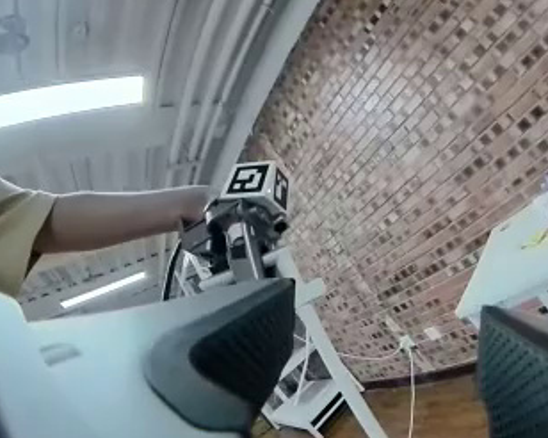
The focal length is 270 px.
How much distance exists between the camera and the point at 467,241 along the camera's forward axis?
3.524ft

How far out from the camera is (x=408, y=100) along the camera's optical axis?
1.07 m

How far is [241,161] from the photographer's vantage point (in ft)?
8.27

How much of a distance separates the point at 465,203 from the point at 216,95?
1865mm

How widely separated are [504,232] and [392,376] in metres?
1.61

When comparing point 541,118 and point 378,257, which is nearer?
point 541,118

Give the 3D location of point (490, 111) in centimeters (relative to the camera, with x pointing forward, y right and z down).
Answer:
(78.0, 85.1, -41.5)

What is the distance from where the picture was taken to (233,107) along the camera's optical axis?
92.52 inches

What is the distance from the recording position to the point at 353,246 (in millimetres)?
1715

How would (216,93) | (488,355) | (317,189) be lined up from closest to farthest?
(488,355), (317,189), (216,93)

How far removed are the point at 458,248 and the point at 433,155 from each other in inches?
19.32

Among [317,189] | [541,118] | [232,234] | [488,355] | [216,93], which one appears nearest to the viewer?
[488,355]

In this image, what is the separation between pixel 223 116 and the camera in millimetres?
2432

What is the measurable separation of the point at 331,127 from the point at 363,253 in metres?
0.82

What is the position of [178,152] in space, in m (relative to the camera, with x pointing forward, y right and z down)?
(2.363, -0.829, -0.533)

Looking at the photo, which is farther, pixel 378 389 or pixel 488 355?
pixel 378 389

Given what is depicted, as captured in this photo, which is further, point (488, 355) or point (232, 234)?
point (232, 234)

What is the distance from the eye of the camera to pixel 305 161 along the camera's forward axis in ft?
5.95

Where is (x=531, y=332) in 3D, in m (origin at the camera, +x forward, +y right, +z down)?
(0.050, 0.063, 0.036)

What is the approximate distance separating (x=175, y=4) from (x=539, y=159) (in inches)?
90.35

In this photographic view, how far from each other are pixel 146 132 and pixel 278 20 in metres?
1.42

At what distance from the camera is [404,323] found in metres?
1.59

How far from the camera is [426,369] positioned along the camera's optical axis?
1599 mm
